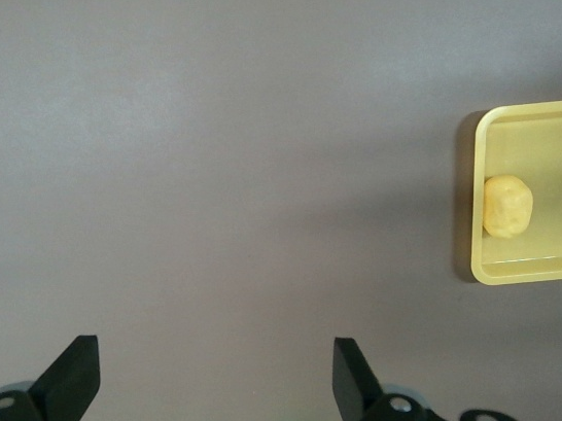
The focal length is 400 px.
Operator: Find the distance between the potato at x=506, y=205 and the tray at x=479, y=182. Report lengths in m.
Robot: I'd say 0.05 m.
Operator: Distance of the potato from the lens? Report lengths in m.
Robot: I'd say 0.55 m.
Operator: I'd like the distance from the camera to the tray. Report lengths in m.
Robot: The tray sits about 0.57 m away.
Operator: What is the longest dimension of the potato? Report lengths in m.
Robot: around 0.09 m
